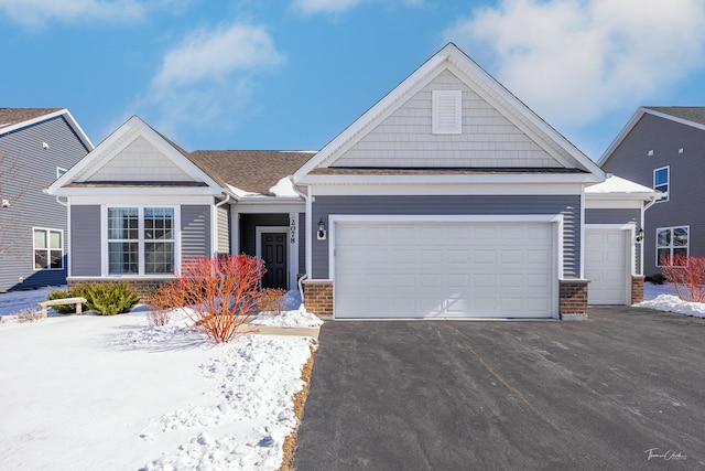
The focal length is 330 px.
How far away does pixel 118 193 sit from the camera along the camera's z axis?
967 cm

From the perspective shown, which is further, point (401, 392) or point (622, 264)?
point (622, 264)

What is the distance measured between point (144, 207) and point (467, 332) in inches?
372

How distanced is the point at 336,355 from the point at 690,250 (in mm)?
18190

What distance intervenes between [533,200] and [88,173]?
1241 cm

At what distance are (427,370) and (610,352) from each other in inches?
140

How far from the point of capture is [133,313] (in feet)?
28.4

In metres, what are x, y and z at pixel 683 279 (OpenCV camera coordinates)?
(10.77, 1.43, 10.90)

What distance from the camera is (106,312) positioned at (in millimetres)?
8406

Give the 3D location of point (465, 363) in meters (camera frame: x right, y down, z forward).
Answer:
(1.81, 2.05, 5.38)

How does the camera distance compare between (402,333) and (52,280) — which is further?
(52,280)

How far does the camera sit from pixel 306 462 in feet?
9.73

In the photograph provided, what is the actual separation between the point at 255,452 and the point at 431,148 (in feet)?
24.4

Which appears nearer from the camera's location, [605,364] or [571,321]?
[605,364]

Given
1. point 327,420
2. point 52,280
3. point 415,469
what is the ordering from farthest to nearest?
point 52,280
point 327,420
point 415,469

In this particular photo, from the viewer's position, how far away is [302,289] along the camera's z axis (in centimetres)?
891

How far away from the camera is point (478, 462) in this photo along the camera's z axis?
300 centimetres

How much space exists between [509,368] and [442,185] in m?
4.47

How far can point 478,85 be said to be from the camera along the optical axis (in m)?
8.46

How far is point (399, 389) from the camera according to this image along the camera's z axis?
4430 mm

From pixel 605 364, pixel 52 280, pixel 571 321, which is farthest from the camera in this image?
pixel 52 280

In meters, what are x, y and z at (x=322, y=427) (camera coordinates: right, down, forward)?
(-0.32, 2.01, 3.52)

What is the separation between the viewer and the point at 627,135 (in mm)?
19609
